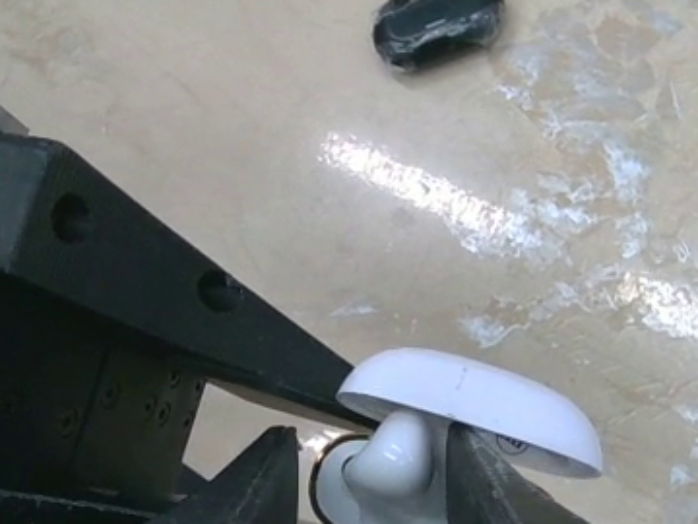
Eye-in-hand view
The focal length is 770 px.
[INFO] distance camera to the open lid @ column 489, row 408: 13 centimetres
[INFO] line length the earbud @ column 390, row 453 to the surface at column 344, row 171: 29 centimetres
[INFO] the earbud @ column 390, row 453 camera range: 14 centimetres
[INFO] distance camera to the surface at column 425, row 521: 14 centimetres
[INFO] range to the surface at column 68, row 490: 15 centimetres
